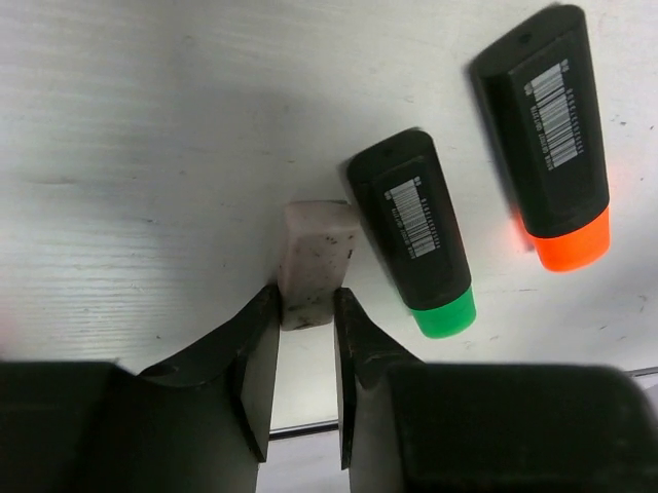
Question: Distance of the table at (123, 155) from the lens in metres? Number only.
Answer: 0.09

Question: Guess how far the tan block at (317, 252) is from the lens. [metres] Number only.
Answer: 0.12

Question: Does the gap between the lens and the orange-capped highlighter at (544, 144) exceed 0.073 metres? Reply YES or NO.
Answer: YES

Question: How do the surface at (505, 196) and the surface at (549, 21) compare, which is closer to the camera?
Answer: surface at (549, 21)

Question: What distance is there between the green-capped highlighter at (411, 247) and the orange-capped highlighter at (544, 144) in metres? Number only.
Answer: 0.05

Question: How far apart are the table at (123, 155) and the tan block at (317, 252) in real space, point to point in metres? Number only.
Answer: 0.06

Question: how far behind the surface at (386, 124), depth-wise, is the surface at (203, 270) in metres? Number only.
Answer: 0.03

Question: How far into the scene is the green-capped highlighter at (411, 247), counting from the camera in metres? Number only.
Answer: 0.13

